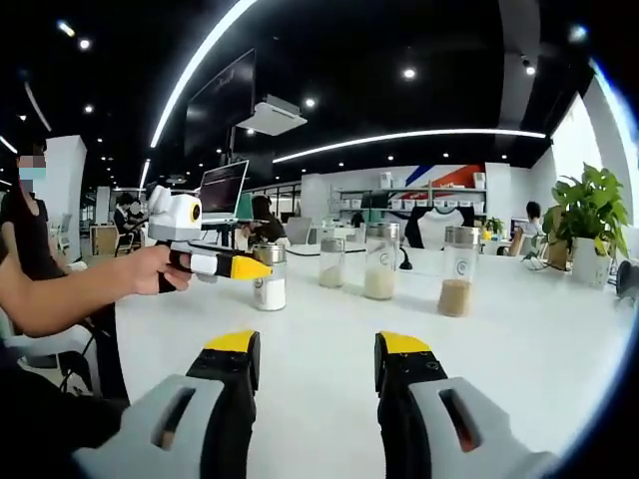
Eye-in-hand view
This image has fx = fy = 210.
<question>What's the depth to point (x=266, y=311)? Give it in centimeters.</question>
<answer>26 cm</answer>
<question>Estimate the distance from the camera to point (x=303, y=191). Give it in centimeters.</question>
<answer>596 cm</answer>
<question>camera to point (x=210, y=289) longer than camera to point (x=395, y=207)? Reply YES or NO.</question>
<answer>NO</answer>
<question>Point (x=347, y=412) and point (x=266, y=311): distance? Give it in centimeters.</question>
<answer>18 cm</answer>
<question>quick q: point (x=415, y=291) under 70 cm from the cam? Reply YES or NO.</question>
<answer>YES</answer>
<question>Can you tell how far point (x=203, y=291) is from the camera? Give it in centimeters.</question>
<answer>31 cm</answer>
